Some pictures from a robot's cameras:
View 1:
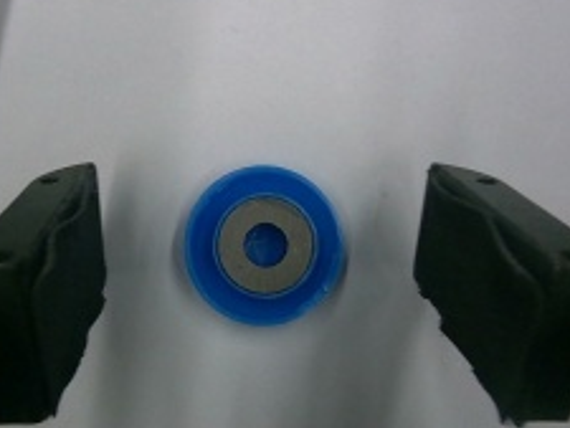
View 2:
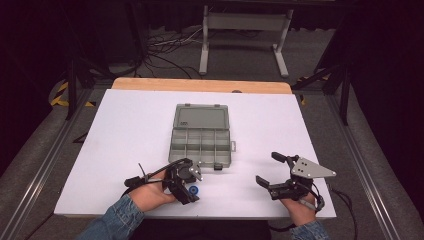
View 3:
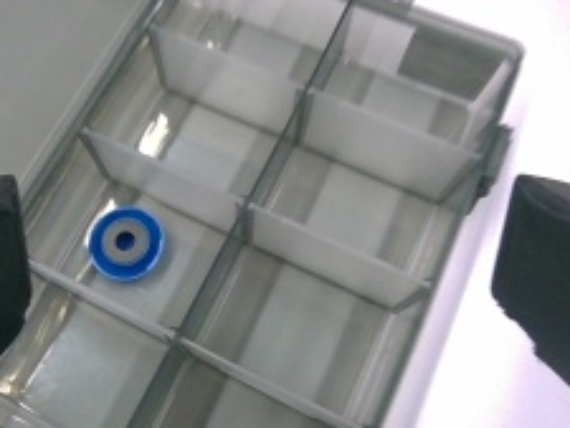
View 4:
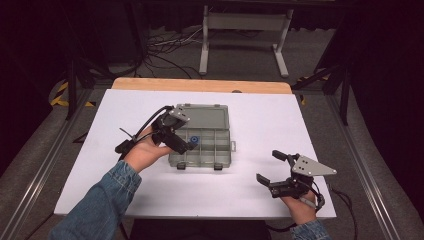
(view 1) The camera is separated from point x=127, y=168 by 11 cm.
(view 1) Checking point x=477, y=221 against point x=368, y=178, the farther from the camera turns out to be point x=368, y=178.
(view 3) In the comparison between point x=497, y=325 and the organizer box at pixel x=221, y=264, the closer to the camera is the organizer box at pixel x=221, y=264.
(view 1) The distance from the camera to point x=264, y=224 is 10 cm.
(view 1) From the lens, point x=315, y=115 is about 11 cm away.
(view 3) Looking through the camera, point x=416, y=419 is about 20 cm away.
